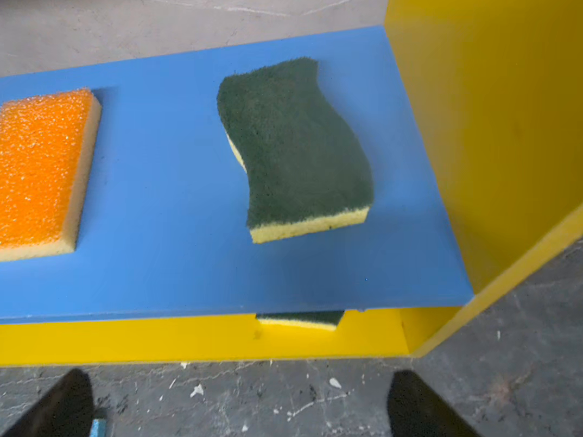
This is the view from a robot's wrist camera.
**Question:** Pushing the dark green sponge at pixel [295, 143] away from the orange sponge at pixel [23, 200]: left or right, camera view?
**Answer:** right

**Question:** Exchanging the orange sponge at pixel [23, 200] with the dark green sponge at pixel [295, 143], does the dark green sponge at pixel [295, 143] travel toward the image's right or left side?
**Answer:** left

